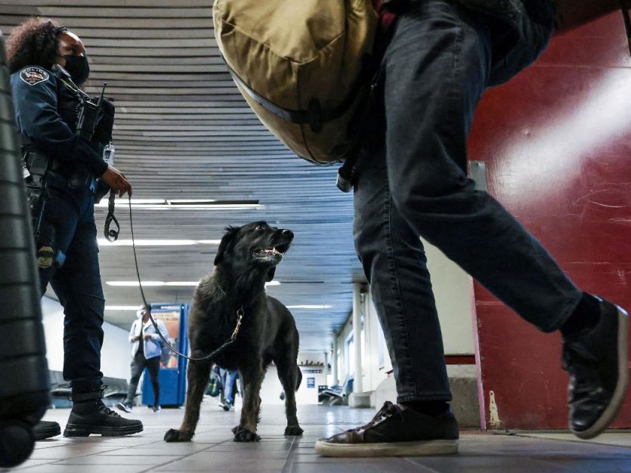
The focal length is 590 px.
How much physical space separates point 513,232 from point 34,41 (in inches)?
100

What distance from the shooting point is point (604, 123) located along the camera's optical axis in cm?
327

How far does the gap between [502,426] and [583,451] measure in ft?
4.53

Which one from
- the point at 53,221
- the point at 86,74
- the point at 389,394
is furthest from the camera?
the point at 389,394

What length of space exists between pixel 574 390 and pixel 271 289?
49.5 feet

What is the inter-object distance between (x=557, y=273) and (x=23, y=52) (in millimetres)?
2640

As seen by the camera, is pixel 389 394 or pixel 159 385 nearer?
pixel 389 394

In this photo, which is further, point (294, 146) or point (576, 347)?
point (294, 146)

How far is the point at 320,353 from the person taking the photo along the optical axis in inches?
1372

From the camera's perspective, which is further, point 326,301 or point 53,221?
point 326,301

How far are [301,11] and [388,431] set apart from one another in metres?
1.07

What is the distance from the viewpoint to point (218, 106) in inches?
254

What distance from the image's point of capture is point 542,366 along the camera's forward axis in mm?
2964

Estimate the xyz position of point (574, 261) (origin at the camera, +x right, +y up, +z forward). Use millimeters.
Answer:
(1312, -130, 3010)

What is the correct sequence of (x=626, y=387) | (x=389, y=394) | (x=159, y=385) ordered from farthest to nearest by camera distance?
(x=159, y=385)
(x=389, y=394)
(x=626, y=387)

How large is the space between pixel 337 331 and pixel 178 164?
18.3 meters

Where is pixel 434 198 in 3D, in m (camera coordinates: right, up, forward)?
(0.26, 0.08, 1.30)

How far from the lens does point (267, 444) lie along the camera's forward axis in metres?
2.22

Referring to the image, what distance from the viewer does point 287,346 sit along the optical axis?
11.7 feet

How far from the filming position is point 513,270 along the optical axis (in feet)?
4.17

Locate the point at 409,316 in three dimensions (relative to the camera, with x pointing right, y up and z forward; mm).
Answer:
(253, -218, 1588)

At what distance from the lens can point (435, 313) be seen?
1642mm

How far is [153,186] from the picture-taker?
8640 millimetres
